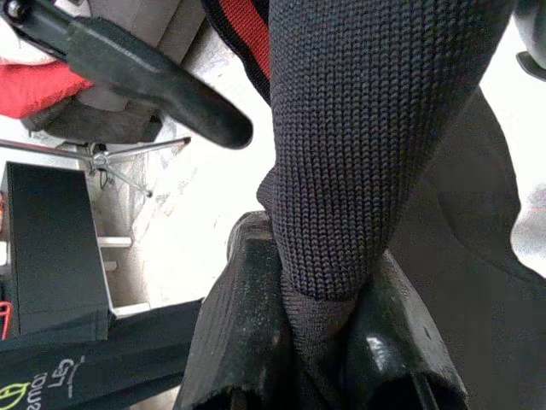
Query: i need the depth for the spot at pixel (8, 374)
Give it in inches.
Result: roughly 31.2 in
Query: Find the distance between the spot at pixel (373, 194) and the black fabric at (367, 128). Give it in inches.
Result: roughly 0.4 in
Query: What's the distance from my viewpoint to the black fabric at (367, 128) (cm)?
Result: roughly 5.2 cm
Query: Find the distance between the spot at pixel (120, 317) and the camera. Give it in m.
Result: roughly 0.919 m
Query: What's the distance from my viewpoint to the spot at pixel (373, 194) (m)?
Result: roughly 0.053 m
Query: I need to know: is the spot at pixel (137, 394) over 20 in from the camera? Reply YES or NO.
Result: YES
